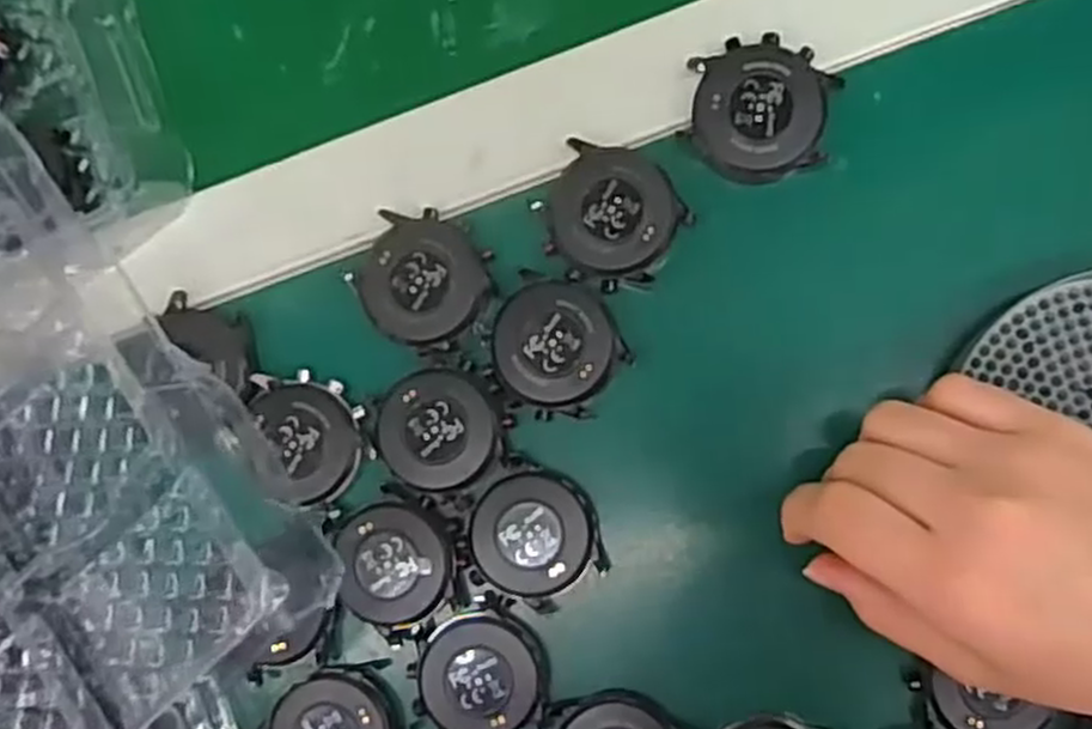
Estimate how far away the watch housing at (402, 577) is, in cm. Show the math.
Endpoints: (394, 500), (394, 635)
Physical size ~ 4.8 cm
Size in pixels = 635 - 500 = 135 px
Focal length ~ 930 px
Depth = focal length * physical size / size in pixels = 930 * 4.8 / 135 = 33.1 cm
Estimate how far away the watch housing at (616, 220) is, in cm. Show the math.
Endpoints: (568, 140), (689, 219)
Physical size ~ 5.0 cm
Size in pixels = sqrt((689 - 568)**2 + (219 - 140)**2) = 145 px
Depth = focal length * physical size / size in pixels = 930 * 5.0 / 145 = 32.1 cm
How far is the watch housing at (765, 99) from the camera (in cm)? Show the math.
Endpoints: (697, 84), (843, 84)
Physical size ~ 5.0 cm
Size in pixels = 843 - 697 = 146 px
Depth = focal length * physical size / size in pixels = 930 * 5.0 / 146 = 31.8 cm
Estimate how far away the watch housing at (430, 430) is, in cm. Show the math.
Endpoints: (374, 432), (503, 432)
Physical size ~ 4.5 cm
Size in pixels = 503 - 374 = 129 px
Depth = focal length * physical size / size in pixels = 930 * 4.5 / 129 = 32.4 cm
